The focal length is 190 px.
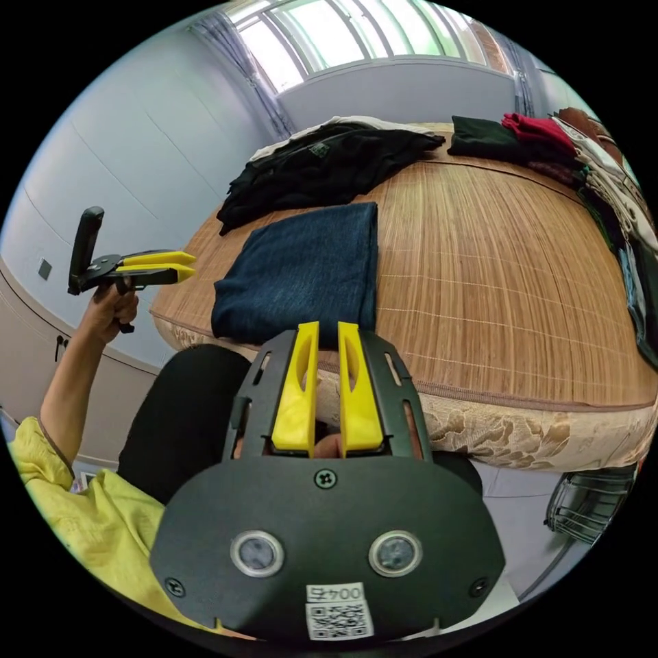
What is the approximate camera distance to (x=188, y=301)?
731 millimetres

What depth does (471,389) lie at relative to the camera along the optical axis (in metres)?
0.258

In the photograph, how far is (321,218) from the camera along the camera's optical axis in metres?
0.451

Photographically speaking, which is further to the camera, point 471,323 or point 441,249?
point 441,249

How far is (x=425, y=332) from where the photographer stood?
0.330m

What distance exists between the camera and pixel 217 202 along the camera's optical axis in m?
1.671

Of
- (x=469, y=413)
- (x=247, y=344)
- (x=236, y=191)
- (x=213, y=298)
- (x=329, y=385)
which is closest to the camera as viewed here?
(x=469, y=413)

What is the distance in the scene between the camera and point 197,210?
4.990 feet

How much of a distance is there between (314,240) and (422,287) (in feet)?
0.894

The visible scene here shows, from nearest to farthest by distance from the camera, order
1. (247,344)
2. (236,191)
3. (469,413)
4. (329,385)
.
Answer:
(469,413)
(329,385)
(247,344)
(236,191)

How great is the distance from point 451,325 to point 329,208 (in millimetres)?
411

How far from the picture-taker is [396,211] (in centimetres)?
49.7

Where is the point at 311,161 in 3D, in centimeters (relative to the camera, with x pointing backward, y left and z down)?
(-59.3, 6.0, -69.9)

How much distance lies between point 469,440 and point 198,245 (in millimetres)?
1466

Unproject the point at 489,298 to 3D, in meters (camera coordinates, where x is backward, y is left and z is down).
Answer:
(-0.304, -0.334, -0.071)

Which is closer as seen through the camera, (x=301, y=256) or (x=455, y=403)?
(x=455, y=403)

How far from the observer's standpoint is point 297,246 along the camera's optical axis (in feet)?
1.480

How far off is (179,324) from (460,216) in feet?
3.645

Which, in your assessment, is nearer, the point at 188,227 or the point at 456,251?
the point at 456,251

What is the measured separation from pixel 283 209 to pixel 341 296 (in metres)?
0.665

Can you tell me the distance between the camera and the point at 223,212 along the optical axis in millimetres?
842

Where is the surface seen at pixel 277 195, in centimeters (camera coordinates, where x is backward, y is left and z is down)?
(-70.2, 21.6, -61.0)

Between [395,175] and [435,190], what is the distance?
0.208 meters
